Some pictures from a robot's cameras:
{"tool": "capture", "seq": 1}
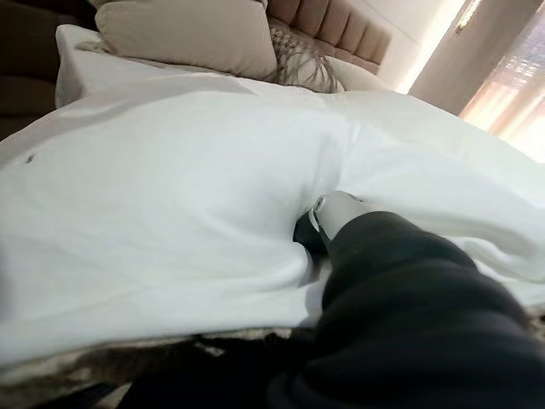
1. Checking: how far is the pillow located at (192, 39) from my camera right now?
around 78.4 cm
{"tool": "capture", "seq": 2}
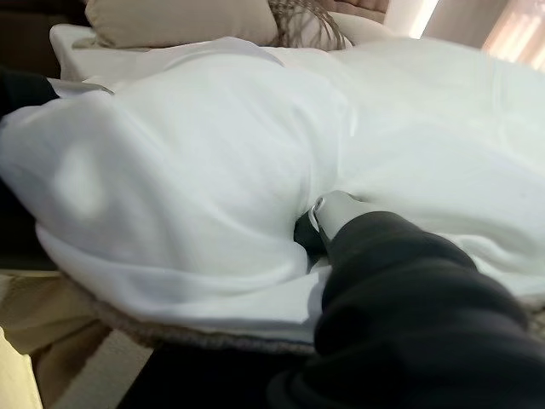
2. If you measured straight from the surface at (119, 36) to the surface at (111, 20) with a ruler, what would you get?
around 5.2 cm
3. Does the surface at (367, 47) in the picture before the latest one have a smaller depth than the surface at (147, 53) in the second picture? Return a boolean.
false
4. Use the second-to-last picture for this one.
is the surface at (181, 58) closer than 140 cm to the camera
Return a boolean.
true
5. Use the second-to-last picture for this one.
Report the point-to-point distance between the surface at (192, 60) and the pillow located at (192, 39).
around 5.8 cm
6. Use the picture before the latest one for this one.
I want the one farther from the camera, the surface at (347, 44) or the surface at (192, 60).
the surface at (347, 44)
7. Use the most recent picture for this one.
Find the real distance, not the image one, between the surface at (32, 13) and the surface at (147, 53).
around 39.8 cm
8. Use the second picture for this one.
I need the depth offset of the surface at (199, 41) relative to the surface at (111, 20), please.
around 10.9 cm
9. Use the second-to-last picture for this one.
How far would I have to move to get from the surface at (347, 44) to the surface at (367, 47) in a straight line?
around 19.9 cm
